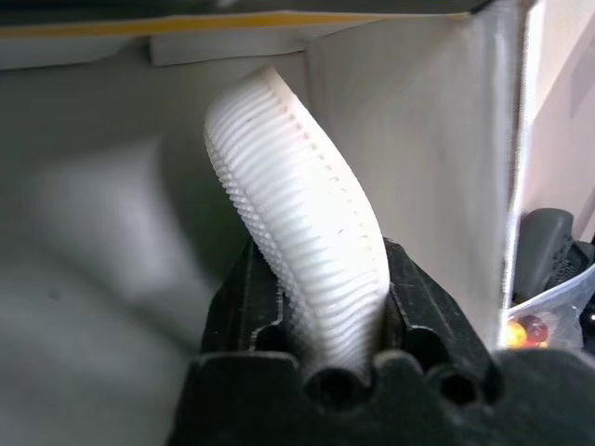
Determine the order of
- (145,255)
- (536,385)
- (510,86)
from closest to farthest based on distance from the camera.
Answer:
(536,385), (510,86), (145,255)

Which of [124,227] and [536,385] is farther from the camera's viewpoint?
[124,227]

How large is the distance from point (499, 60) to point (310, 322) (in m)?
0.06

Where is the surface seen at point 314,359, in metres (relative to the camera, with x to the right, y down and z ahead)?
(0.004, 0.024, 0.064)

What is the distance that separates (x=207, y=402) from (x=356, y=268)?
0.103ft

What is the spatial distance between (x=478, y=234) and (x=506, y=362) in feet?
0.14

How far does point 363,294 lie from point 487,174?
4.6 centimetres

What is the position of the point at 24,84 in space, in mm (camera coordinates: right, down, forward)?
(-60, -31, 81)

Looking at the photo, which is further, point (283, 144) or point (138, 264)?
point (138, 264)

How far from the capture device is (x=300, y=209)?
0.06 m

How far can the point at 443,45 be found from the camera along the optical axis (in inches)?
3.19

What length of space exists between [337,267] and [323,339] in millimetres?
13

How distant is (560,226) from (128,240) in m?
0.36

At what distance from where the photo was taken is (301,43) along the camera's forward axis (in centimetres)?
12.3

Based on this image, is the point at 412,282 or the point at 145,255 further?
the point at 145,255

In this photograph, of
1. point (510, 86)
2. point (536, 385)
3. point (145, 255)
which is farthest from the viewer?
point (145, 255)

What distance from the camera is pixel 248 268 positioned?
7.1 centimetres

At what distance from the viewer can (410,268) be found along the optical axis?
7.6cm

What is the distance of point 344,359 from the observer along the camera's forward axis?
6.4 cm

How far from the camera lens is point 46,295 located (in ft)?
0.30

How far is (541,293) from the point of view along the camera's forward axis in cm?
32.2

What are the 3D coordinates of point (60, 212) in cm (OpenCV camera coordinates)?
(-5.7, -0.2, 9.0)

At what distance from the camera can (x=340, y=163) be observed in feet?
0.21
